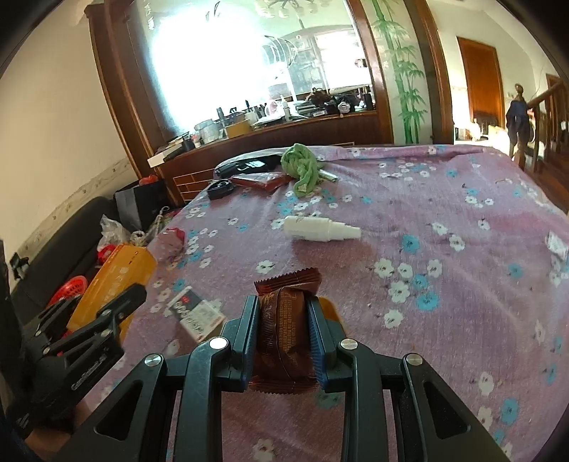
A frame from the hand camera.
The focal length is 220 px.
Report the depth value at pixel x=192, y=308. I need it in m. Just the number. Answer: 0.199
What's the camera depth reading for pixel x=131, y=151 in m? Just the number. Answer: 1.139
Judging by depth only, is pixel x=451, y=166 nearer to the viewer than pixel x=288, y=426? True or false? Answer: false
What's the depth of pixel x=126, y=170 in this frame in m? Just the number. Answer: 1.323
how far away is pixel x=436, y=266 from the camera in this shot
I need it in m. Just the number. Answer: 0.193
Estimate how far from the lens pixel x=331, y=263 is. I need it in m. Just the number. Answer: 0.248
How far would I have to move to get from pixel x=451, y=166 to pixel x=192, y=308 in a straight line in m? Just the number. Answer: 0.548
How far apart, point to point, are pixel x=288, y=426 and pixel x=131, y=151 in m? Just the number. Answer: 1.644
